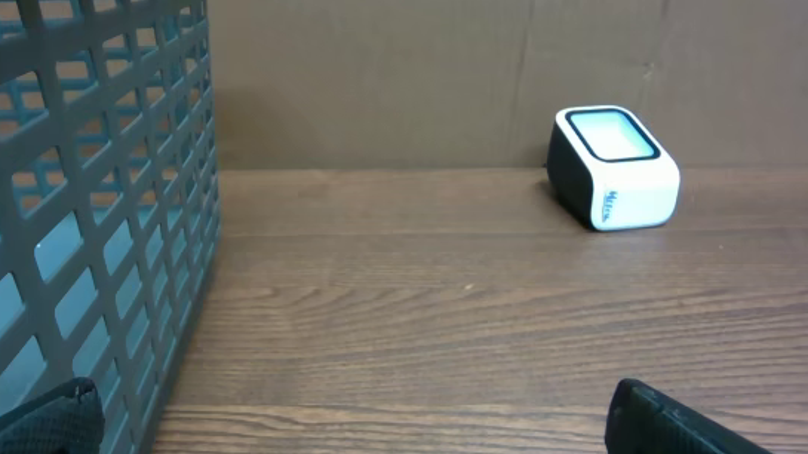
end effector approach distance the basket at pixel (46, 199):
7 centimeters
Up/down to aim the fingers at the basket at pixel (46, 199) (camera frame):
Up
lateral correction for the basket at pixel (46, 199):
Left by 9 centimeters
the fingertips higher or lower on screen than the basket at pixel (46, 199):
Lower
